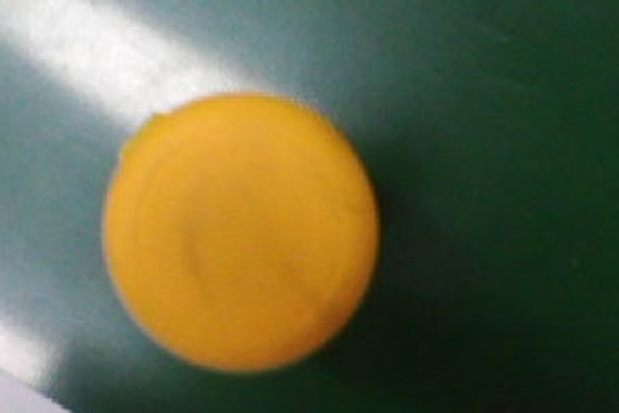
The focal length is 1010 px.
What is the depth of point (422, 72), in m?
0.206
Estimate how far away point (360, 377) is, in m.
0.210
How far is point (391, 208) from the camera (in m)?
0.208
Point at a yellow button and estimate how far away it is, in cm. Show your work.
Position in the image: (237, 231)
Opposite edges: (242, 93), (242, 372)
Size in the image = 372 - 93 = 279 px
Physical size ≈ 4.4 cm
Distance = focal length · physical size / size in the image = 1010 · 4.4 / 279 = 15.9 cm
